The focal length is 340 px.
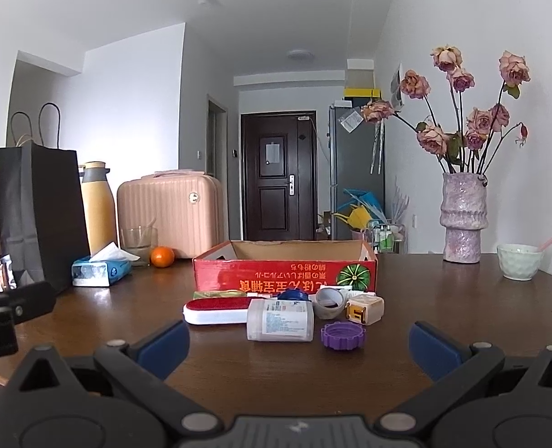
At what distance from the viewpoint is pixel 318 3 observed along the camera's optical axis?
264.0 centimetres

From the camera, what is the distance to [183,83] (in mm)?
3104

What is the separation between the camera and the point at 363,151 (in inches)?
130.05

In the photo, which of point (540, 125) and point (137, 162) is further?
point (137, 162)

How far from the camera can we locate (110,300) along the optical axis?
0.580 m

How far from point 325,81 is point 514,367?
5.171m

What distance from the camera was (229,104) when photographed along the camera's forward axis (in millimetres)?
4739

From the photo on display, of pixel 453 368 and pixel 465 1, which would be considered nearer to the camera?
pixel 453 368

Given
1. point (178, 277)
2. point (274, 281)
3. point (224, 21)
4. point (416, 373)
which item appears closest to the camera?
point (416, 373)

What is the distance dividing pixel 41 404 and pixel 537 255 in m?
0.794

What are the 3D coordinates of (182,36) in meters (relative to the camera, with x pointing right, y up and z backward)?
(-0.978, 1.923, -2.973)

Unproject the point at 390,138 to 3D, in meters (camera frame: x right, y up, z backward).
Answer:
(1.054, 0.811, -2.952)

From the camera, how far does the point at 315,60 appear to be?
415.3 cm

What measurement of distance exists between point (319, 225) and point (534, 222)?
14.484 feet

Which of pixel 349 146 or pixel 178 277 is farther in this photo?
pixel 349 146

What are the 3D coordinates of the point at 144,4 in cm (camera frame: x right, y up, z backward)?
(-124.5, 203.9, -247.1)

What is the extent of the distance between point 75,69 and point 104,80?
18.09 inches

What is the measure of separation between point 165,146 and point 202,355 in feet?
9.944

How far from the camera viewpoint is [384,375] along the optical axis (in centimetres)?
31.4

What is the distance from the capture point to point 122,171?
3.181 metres

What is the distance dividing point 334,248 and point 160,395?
0.735 meters

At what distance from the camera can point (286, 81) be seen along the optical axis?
4.746m

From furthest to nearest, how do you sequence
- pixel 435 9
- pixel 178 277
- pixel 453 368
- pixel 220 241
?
1. pixel 435 9
2. pixel 220 241
3. pixel 178 277
4. pixel 453 368
